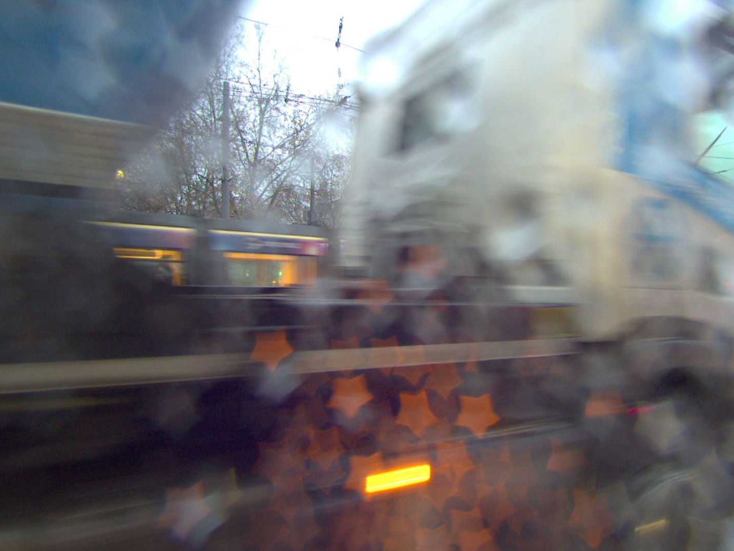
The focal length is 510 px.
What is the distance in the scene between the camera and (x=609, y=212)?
5.65ft

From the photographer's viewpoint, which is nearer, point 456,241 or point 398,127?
point 456,241

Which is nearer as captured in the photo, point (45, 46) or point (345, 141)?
point (45, 46)

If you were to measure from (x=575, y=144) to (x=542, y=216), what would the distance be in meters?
0.35

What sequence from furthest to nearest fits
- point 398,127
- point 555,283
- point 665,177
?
point 398,127, point 665,177, point 555,283

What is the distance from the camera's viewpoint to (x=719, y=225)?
2169 mm

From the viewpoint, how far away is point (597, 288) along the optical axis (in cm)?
173

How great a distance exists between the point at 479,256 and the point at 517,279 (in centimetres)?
23

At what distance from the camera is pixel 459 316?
7.01ft

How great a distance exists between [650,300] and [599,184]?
573 millimetres

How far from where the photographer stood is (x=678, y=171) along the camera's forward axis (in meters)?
2.01

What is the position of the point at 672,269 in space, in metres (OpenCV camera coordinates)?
(1.23, -0.02, 1.96)

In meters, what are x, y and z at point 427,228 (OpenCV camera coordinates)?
(0.28, -0.21, 2.30)

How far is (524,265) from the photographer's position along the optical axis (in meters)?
1.63

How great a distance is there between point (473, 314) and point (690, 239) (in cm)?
97

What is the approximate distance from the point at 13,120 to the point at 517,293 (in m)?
1.59

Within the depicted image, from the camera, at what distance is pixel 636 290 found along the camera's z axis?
1870mm

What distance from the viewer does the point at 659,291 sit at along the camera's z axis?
1.96 meters

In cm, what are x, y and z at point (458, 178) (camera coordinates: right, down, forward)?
(39, -39, 210)

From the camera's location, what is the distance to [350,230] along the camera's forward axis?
2.90 m

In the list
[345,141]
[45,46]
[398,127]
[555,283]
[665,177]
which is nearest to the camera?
[45,46]

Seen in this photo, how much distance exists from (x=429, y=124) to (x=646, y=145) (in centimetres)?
86
